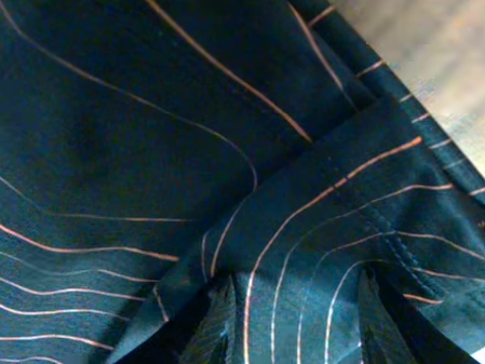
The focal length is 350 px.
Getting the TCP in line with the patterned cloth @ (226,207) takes 18 millimeters to the left and 23 millimeters up.
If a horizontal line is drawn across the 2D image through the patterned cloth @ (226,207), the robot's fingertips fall below it.
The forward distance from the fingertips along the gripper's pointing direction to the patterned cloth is 8 millimeters.
